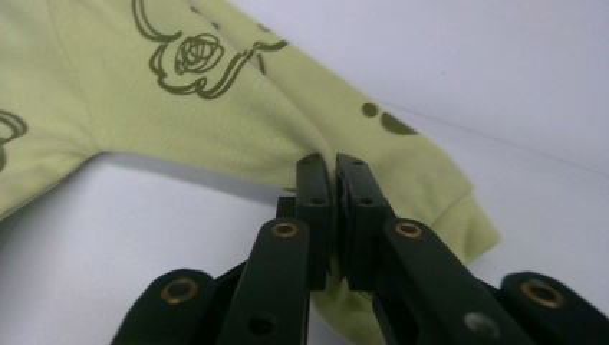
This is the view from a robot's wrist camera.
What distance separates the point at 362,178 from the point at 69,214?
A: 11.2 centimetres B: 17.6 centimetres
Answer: A
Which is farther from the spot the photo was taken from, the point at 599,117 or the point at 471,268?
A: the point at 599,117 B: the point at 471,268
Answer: A
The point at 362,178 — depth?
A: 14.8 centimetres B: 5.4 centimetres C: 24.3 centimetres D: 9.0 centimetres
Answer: D
